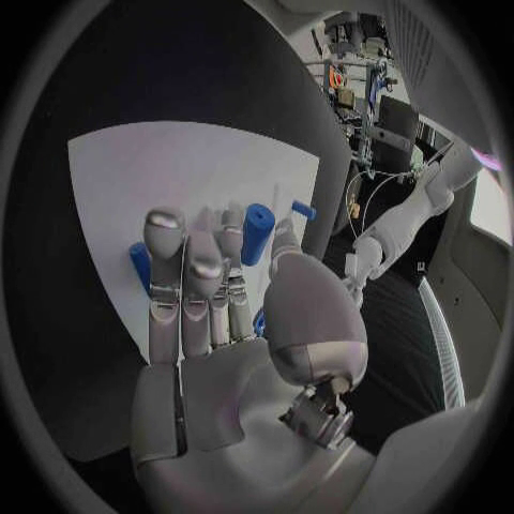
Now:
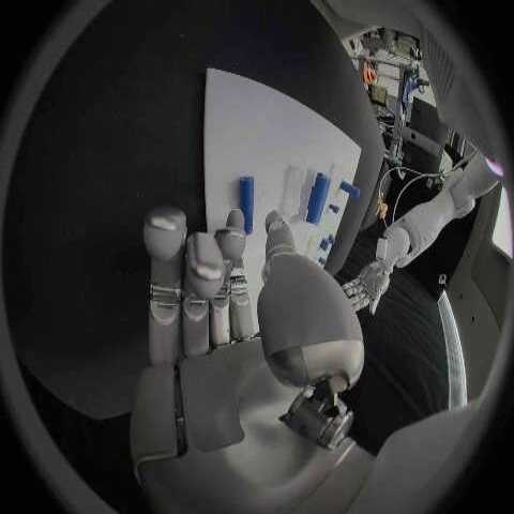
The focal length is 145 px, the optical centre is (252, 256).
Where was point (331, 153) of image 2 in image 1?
[273, 174]
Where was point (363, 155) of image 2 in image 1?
[323, 165]
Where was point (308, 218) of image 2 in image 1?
[244, 263]
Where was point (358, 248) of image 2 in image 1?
[333, 251]
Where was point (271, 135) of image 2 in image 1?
[167, 183]
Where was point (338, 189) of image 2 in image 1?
[291, 210]
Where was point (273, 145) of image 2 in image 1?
[173, 194]
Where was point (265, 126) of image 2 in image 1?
[155, 176]
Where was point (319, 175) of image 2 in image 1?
[251, 209]
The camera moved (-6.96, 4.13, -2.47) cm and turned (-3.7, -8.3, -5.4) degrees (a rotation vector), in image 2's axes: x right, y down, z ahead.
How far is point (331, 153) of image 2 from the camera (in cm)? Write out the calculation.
In image 1: (273, 174)
Lens distortion: too large to triangulate
Depth ≈ 20.1 cm
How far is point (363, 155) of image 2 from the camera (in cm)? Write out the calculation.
In image 1: (323, 165)
Lens distortion: too large to triangulate
Depth ≈ 29.4 cm
